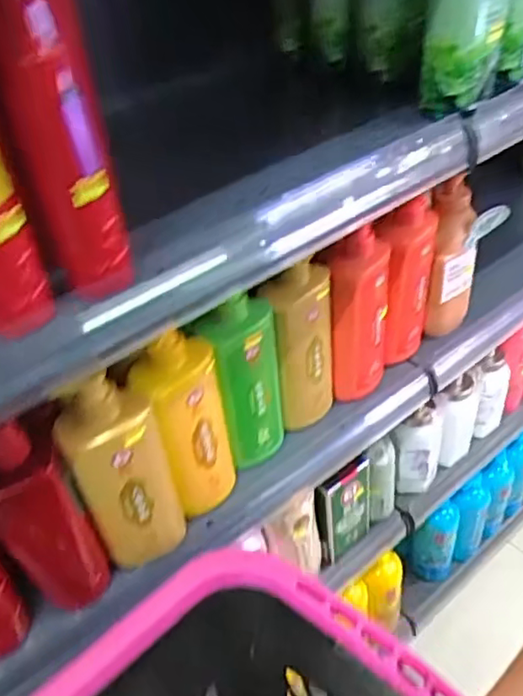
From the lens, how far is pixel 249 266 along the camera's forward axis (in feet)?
1.68

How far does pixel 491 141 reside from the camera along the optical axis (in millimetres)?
675

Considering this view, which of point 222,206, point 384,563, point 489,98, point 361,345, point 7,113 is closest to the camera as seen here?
point 7,113

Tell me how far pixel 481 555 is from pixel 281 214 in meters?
1.08

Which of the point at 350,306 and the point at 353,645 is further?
the point at 350,306

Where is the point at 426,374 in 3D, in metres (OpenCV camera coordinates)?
(0.227, 0.036, 0.851)

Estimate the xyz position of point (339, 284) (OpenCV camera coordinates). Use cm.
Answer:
(9.0, -7.3, 71.0)

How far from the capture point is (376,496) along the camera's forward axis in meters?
1.01

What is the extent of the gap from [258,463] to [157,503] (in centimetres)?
15.7

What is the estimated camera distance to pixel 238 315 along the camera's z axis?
0.62 metres

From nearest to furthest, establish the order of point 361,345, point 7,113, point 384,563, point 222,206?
point 7,113, point 222,206, point 361,345, point 384,563

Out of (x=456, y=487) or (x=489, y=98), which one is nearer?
(x=489, y=98)

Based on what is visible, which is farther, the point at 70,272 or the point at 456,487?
the point at 456,487

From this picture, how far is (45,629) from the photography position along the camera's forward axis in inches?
24.31

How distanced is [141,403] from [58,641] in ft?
0.92

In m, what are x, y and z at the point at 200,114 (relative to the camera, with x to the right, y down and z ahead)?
(-0.090, -0.347, 0.926)

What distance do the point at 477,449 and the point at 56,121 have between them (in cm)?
101.8

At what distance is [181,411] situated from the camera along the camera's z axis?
1.954 ft

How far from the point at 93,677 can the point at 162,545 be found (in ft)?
0.60

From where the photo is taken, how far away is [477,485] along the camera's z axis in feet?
3.98

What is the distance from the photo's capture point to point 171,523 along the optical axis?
643 mm

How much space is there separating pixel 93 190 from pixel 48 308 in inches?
3.55

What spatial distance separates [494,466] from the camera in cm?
125.6
